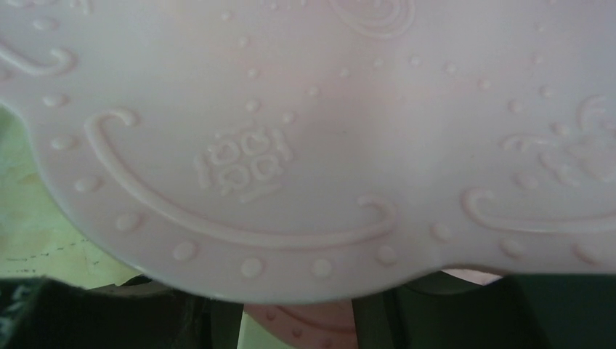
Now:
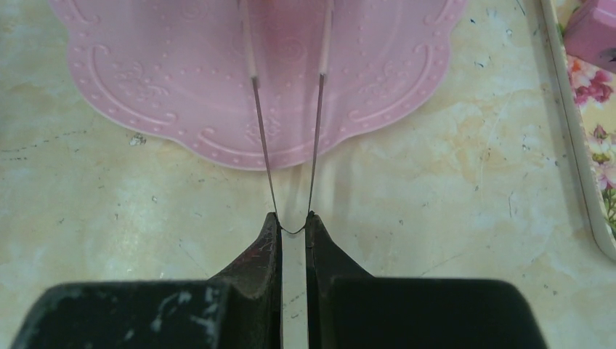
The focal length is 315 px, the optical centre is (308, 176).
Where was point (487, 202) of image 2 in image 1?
out of view
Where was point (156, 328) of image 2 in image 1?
on the gripper
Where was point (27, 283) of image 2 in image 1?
out of view
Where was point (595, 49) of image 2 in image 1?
out of view
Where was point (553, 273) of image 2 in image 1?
out of view
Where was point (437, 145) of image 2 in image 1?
hidden
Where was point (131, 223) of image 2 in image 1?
out of view
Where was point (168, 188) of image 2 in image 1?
hidden
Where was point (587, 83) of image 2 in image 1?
out of view
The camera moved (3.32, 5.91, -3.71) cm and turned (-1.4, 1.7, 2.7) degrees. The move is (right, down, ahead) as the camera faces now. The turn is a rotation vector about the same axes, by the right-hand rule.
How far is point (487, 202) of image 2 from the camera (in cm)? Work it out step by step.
In image 1: out of view, so can't triangulate
Depth ~ 18.3 cm
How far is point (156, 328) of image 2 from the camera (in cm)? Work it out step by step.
In image 1: it moves with the camera, so can't triangulate
Depth ~ 3.0 cm
